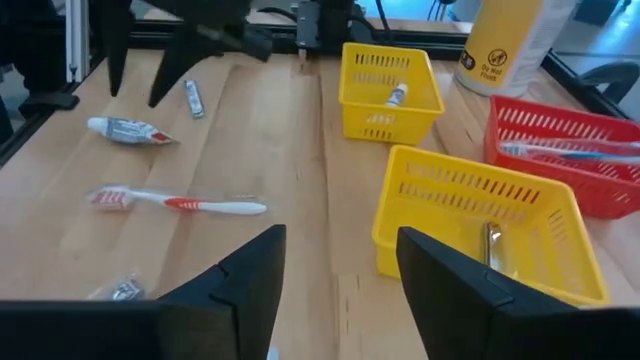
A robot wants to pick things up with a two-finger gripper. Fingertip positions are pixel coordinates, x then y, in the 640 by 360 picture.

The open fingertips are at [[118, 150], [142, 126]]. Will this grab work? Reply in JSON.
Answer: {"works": true}

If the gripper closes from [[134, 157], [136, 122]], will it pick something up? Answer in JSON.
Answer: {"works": true}

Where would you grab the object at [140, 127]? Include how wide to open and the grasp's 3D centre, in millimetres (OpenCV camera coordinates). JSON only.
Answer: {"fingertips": [[106, 157], [143, 119]], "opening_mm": 70, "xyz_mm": [-214, -50, 363]}

